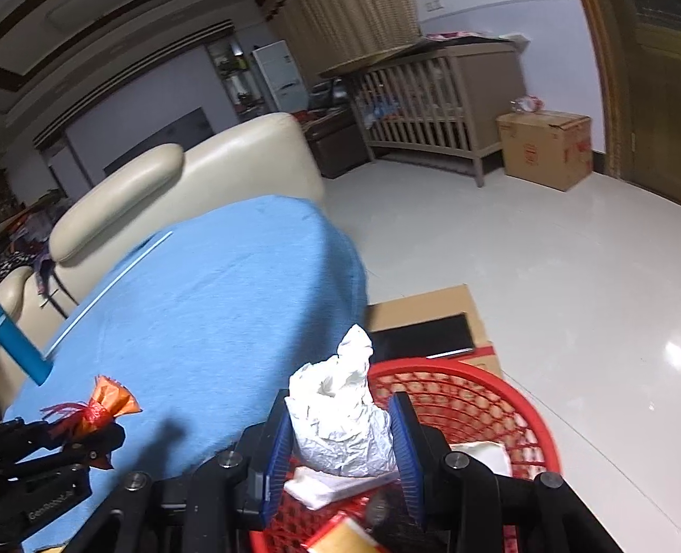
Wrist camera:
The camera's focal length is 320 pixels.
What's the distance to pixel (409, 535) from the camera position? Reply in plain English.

The depth is 0.177 m.

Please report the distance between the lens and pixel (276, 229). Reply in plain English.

Its depth is about 0.513 m.

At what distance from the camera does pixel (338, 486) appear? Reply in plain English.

I'd say 0.230 m.

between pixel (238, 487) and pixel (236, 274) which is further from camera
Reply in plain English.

Pixel (236, 274) sits farther back.

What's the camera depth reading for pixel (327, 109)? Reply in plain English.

I'd say 3.495 m.

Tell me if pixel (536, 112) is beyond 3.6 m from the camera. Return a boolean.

False

